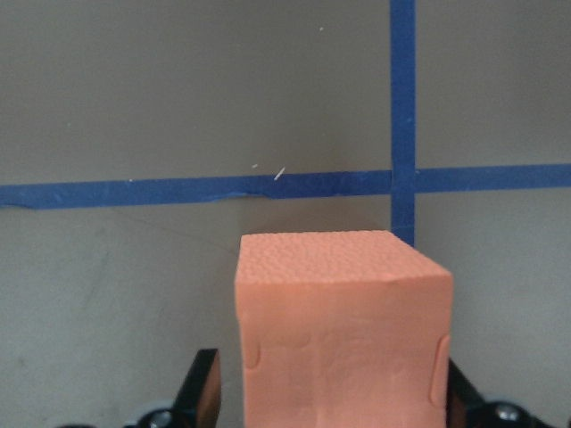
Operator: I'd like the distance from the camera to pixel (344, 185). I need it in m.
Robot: 0.163 meters
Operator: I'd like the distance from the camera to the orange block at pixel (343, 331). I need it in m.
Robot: 0.110 meters
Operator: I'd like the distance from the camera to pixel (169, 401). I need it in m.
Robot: 0.173 meters
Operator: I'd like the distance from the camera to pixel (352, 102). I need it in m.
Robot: 0.159 meters
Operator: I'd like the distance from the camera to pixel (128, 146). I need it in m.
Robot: 0.156 meters
